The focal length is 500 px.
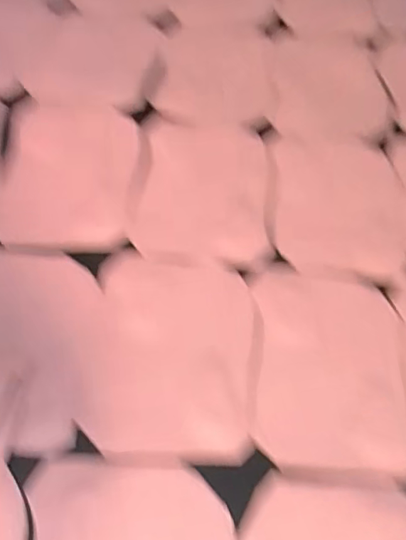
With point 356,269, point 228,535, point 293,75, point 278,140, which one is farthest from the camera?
point 293,75

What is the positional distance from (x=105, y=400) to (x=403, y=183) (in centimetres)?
52.5

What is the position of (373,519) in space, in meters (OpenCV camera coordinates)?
(0.166, 0.243, 0.462)

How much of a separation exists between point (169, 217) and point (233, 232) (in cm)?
8.6

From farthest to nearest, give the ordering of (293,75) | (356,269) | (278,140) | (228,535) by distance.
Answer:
(293,75)
(278,140)
(356,269)
(228,535)

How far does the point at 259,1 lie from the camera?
98.7 centimetres

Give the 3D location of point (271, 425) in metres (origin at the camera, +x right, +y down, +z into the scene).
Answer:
(0.071, 0.163, 0.507)

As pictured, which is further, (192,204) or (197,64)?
(197,64)

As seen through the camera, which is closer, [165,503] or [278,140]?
[165,503]

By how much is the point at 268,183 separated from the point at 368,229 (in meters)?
0.149

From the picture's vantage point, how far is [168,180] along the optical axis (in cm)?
70.6

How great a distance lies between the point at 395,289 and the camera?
643mm

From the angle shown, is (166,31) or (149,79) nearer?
(149,79)

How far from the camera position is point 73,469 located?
0.452m

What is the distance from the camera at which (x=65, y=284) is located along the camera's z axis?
1.935ft

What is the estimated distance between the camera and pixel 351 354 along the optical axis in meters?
0.576

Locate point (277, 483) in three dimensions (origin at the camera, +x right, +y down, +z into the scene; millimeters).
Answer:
(74, 211, 470)

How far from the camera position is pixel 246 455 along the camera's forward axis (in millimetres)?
485

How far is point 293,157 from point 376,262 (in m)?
0.204

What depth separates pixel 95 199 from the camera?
26.45 inches

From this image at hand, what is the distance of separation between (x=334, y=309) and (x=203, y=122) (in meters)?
0.350

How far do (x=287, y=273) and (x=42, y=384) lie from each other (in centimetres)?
33.1

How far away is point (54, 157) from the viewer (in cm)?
71.8
